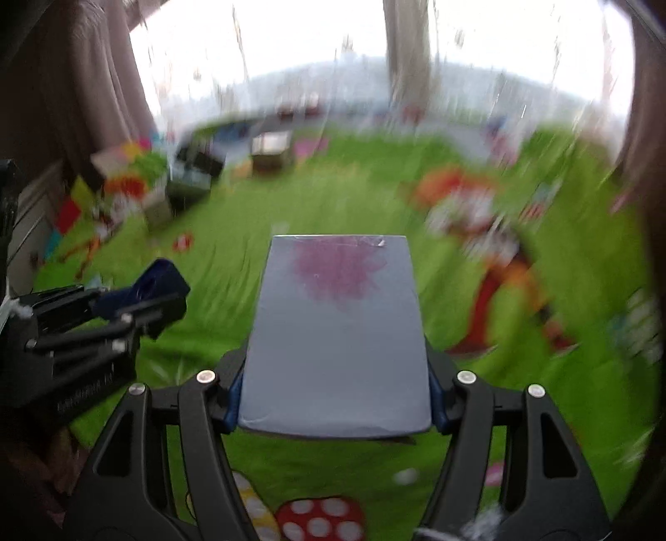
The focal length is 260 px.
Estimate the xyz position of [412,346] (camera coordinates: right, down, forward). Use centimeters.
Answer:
(2.7, 3.1, 8.4)

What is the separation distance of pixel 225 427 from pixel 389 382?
2.15 inches

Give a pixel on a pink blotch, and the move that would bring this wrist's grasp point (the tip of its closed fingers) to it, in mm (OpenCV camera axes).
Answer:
(336, 268), offset (-1, -33, -23)

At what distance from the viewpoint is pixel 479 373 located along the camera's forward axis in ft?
0.452

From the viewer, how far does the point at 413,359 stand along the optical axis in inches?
3.19

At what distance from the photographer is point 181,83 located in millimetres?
477

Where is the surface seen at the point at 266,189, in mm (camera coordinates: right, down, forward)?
(-97, -99, 340)

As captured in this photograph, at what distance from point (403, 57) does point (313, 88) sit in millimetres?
207

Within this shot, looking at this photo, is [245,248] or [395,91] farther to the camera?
[395,91]

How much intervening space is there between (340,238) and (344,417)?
0.247 ft

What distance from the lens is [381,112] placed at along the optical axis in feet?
1.425

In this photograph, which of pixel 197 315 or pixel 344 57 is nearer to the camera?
pixel 197 315

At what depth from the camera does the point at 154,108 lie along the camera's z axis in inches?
18.83

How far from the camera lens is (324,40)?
0.387m

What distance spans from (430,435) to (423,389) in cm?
8.0

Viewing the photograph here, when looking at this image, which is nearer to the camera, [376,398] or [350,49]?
[376,398]

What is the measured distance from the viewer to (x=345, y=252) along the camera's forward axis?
0.111 meters

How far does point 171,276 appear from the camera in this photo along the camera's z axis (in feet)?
0.460
